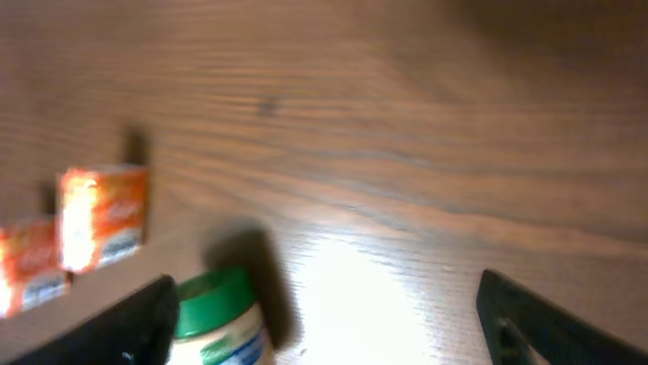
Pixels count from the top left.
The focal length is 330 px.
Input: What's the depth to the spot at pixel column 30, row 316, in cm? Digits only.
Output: 35.6
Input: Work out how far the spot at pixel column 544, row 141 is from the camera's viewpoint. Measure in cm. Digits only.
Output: 19.1
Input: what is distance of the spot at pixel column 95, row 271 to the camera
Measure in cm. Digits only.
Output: 31.7
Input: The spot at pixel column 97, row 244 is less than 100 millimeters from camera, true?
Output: no
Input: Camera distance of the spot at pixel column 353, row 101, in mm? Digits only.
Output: 221
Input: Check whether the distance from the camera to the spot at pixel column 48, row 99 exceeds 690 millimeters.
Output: no
